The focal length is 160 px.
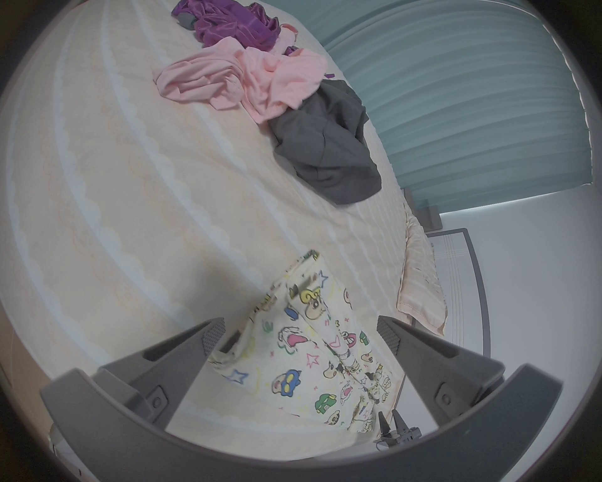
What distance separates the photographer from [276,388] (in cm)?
15.3

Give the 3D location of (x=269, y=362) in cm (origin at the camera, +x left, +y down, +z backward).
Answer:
(3.3, 13.3, -15.1)

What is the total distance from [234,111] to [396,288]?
709 millimetres

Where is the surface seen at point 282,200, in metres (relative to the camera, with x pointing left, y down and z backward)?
(0.025, -0.054, -0.218)

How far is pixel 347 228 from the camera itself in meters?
0.337

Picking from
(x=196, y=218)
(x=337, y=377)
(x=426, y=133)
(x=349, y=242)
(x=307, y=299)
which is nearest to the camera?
(x=196, y=218)

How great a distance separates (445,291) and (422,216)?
86.4 centimetres

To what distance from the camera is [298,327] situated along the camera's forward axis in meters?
0.192

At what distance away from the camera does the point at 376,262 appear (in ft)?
1.423

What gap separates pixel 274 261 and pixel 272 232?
3.6cm

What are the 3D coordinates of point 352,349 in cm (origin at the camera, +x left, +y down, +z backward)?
(-10.2, 21.1, -27.0)

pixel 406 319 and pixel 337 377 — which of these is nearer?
pixel 337 377

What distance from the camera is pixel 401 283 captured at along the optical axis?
624mm

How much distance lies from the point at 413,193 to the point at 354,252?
4.933 feet

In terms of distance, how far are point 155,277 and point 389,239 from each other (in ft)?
2.139

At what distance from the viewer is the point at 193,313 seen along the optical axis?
123 millimetres

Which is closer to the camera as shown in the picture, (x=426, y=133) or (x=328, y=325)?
(x=328, y=325)

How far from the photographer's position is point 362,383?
280 mm

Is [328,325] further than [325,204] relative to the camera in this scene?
No

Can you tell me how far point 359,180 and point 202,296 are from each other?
288 millimetres

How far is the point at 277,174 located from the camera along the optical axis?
0.723 ft

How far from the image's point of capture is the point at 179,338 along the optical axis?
55 millimetres

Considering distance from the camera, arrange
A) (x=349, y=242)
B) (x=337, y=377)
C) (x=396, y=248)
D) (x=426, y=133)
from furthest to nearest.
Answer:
(x=426, y=133) > (x=396, y=248) > (x=349, y=242) > (x=337, y=377)
